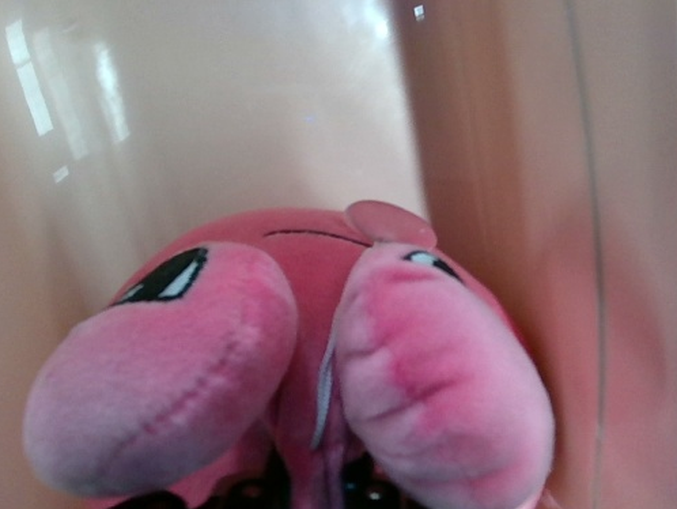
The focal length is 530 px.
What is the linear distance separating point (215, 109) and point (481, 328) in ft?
0.533

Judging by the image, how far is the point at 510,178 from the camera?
0.750ft

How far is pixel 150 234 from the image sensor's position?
0.797ft

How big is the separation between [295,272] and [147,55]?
139 millimetres

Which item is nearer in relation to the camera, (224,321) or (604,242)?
(224,321)

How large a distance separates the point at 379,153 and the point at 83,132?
128mm

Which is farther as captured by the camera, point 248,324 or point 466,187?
point 466,187

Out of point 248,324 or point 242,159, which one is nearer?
point 248,324

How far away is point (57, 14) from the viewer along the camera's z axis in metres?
0.219

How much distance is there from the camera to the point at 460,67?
0.227m

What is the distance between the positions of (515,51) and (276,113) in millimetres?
103

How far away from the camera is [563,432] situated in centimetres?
21.4

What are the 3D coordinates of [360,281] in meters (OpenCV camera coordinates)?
(0.005, 0.006, 0.121)

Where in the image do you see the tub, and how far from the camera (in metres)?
[199, 86], 0.227 metres

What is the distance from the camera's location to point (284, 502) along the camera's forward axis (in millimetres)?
124

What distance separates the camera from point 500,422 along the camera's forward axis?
4.09 inches

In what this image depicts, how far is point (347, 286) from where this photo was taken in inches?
4.93

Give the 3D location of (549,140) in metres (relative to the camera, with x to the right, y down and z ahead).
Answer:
(0.085, -0.046, 0.209)
